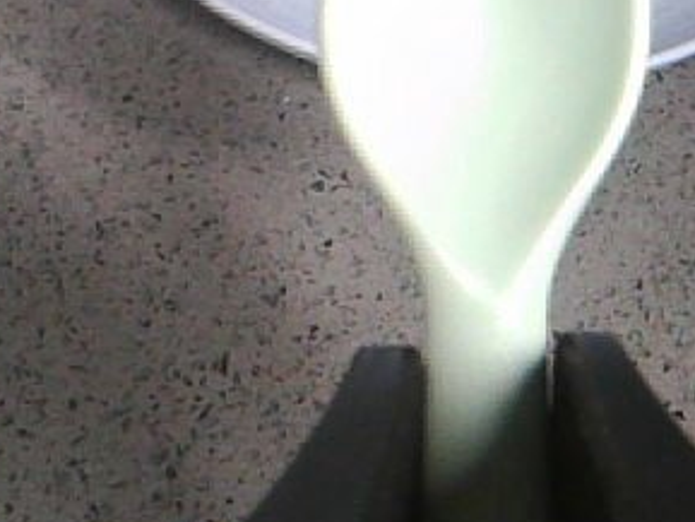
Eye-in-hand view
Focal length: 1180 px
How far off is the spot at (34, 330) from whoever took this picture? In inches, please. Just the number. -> 10.8
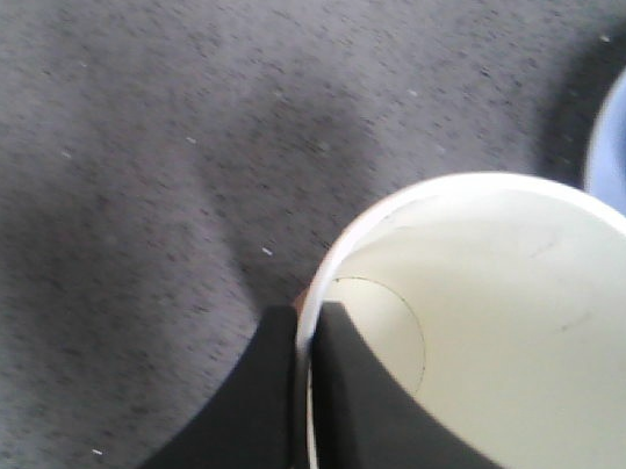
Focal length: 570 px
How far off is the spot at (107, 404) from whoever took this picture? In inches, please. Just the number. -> 9.6
